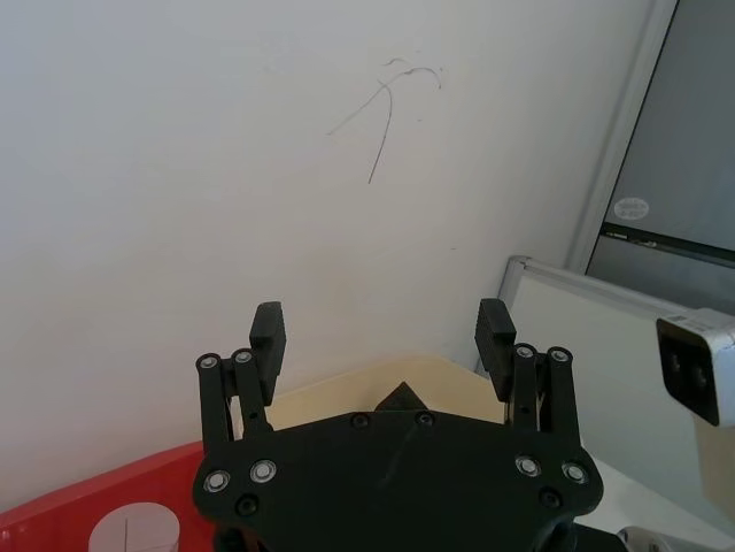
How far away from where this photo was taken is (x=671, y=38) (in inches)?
29.92

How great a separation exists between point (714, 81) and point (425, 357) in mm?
643

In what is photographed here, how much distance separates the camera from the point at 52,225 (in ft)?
1.02

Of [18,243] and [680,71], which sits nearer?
[18,243]

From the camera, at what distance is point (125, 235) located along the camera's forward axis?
1.150 ft

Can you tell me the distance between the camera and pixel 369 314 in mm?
602

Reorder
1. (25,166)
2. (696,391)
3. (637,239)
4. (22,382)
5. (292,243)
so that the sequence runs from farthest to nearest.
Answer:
1. (637,239)
2. (292,243)
3. (22,382)
4. (25,166)
5. (696,391)

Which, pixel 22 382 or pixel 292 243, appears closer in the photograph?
pixel 22 382

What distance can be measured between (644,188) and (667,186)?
3.7 centimetres

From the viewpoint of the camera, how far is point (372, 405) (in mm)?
626

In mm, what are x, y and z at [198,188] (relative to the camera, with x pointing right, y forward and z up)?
(-142, 378, 75)

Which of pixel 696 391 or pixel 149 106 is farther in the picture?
pixel 149 106

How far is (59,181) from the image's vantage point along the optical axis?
0.31m

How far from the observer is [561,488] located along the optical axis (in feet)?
0.35

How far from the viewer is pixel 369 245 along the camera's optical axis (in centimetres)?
55.2

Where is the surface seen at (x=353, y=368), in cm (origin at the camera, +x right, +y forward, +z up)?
(-1.9, 62.2, -12.5)

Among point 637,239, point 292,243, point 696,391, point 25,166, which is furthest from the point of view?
point 637,239

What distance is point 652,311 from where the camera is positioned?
2.164 ft

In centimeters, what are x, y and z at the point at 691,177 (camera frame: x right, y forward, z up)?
(54.9, 75.5, 16.8)

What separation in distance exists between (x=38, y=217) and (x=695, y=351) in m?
0.39

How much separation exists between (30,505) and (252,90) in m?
0.36

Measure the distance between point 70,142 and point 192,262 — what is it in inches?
5.23

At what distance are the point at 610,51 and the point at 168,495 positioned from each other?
0.91m
